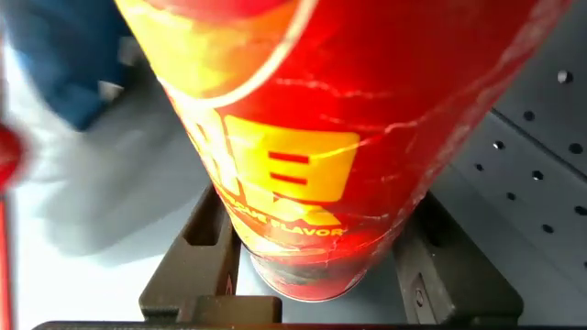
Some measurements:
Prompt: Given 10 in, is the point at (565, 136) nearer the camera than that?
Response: Yep.

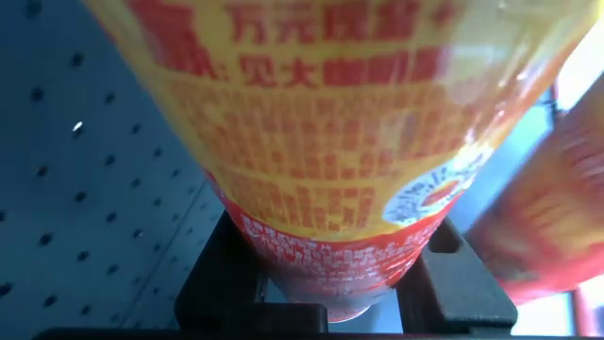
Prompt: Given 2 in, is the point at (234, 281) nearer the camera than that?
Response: Nope.

